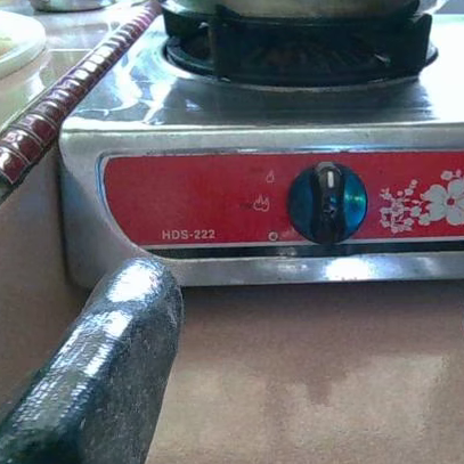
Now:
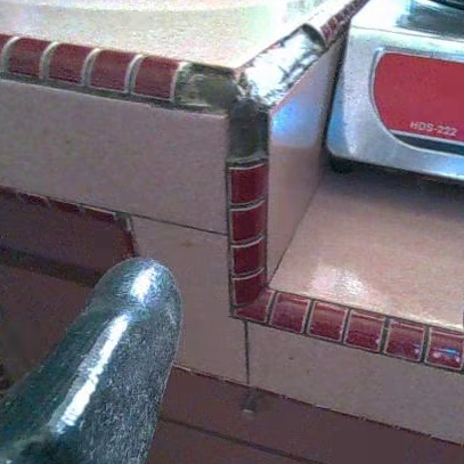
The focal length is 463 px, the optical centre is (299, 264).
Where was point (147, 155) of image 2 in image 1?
out of view
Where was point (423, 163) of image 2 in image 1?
[190, 275]
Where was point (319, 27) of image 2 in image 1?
out of view
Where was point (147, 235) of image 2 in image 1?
out of view
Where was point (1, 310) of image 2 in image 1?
out of view
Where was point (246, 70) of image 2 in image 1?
out of view
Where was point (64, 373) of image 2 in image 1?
on the gripper
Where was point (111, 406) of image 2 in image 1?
on the gripper
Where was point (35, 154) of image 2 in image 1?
out of view
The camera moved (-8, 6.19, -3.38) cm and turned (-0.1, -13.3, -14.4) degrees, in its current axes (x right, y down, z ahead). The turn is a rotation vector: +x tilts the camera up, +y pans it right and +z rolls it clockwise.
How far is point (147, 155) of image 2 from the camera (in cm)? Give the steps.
In image 1: out of view, so can't triangulate
Depth: about 19.2 cm
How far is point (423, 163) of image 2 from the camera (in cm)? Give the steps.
In image 1: (190, 275)
Lens distortion: small
With the camera's turn undone = (190, 275) rotated by (0.1, 13.3, 14.4) degrees = (299, 260)
Shift in x = 299 - 423 = -124 px
Pixels from centre = 299 - 299 = 0 px
Depth = (focal length * move right - pixels from centre * move ahead) / shift = (463 * (-8) - 0 * (-3.38)) / (-124) = (-3704 - 0) / (-124) = -3704 / (-124) = 29.9 cm
